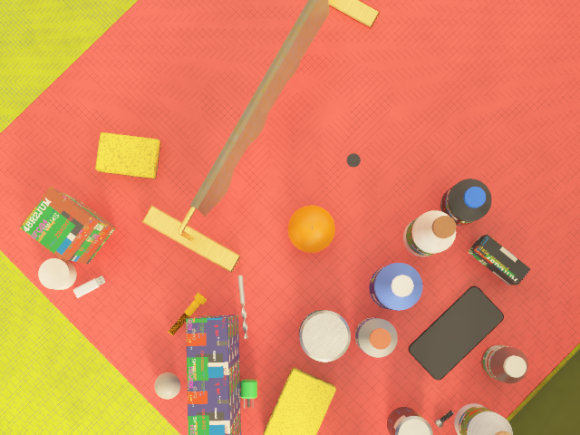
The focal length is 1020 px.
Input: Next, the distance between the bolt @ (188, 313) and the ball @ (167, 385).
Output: 11 cm or so.
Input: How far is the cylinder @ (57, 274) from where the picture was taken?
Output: Close to 154 cm.
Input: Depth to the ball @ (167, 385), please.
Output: Approximately 154 cm.
